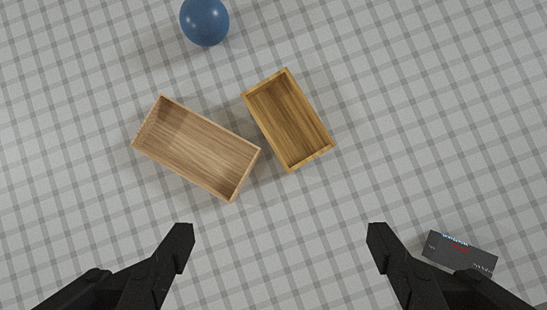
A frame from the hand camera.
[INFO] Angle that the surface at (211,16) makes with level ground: 37°
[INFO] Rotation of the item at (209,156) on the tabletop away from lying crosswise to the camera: 29°
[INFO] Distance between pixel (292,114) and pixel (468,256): 24.1 centimetres
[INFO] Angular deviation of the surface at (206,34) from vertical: 27°
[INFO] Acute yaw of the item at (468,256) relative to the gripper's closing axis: 23°
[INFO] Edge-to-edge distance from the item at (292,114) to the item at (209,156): 1.1 centimetres
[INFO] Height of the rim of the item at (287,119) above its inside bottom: 1.8 centimetres
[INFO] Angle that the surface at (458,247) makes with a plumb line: 90°
